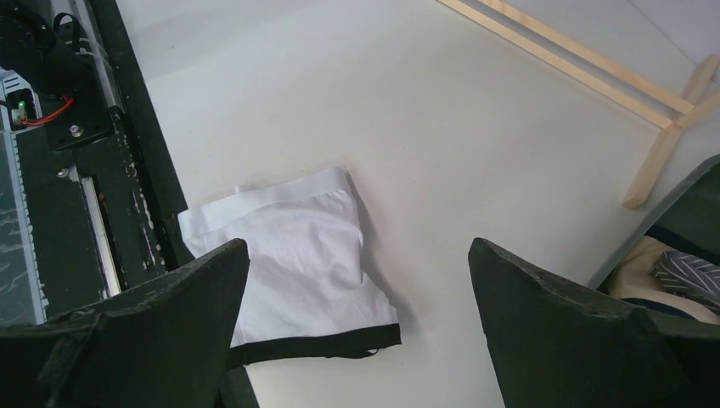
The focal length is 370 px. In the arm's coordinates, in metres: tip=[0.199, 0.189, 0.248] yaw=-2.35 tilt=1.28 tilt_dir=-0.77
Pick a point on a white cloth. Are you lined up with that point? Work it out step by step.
White cloth: pixel (313, 297)
Going straight down, the gripper lands at: (363, 302)
Gap right in the image ≈ -0.045 m
Gap up in the image ≈ 0.006 m
Image right, in the arm's axes = (cos(yaw), sin(yaw)) = (cos(-2.35), sin(-2.35)) = (-0.703, -0.711)
Image up, in the arm's axes = (-sin(yaw), cos(yaw)) = (0.711, -0.703)
Move = gap right × image right + gap up × image up = -0.045 × (-0.703, -0.711) + 0.006 × (0.711, -0.703) = (0.036, 0.028) m
Goal = tip + move = (0.199, 0.189) + (0.036, 0.028) = (0.235, 0.217) m
Length of the move = √(0.036² + 0.028²) = 0.046 m
Lined up (within 0.02 m)? 0.046 ≥ 0.02, so no
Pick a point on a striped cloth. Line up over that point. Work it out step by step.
Striped cloth: pixel (689, 275)
Going straight down, the gripper lands at: (363, 302)
Gap right in the image ≈ 0.298 m
Gap up in the image ≈ 0.023 m
Image right, in the arm's axes = (cos(yaw), sin(yaw)) = (cos(-2.35), sin(-2.35)) = (-0.703, -0.711)
Image up, in the arm's axes = (-sin(yaw), cos(yaw)) = (0.711, -0.703)
Move = gap right × image right + gap up × image up = 0.298 × (-0.703, -0.711) + 0.023 × (0.711, -0.703) = (-0.193, -0.228) m
Goal = tip + move = (0.199, 0.189) + (-0.193, -0.228) = (0.006, -0.039) m
Length of the move = √((-0.193)² + (-0.228)²) = 0.299 m
Lined up already (within 0.02 m)? 0.299 ≥ 0.02, so no
